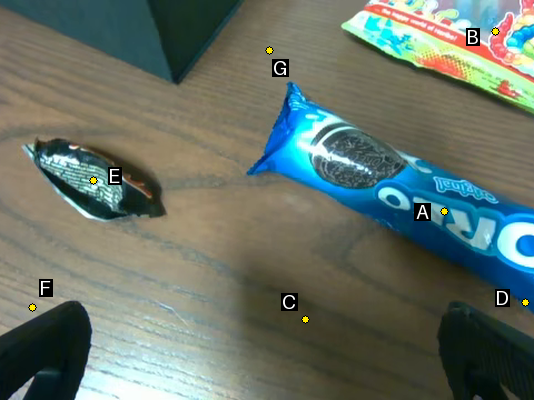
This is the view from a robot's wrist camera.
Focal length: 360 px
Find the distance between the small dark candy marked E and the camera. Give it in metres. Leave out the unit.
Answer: 0.190
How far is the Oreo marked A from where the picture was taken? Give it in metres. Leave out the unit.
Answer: 0.169
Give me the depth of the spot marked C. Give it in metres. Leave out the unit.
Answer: 0.192
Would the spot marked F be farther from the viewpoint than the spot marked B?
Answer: no
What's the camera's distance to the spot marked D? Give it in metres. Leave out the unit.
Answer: 0.174
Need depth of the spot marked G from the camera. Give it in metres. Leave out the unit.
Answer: 0.258
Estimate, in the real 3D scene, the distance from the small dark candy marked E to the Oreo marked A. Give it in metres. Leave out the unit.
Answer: 0.177
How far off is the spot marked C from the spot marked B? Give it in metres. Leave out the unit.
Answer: 0.218
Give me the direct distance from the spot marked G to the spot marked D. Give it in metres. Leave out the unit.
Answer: 0.216
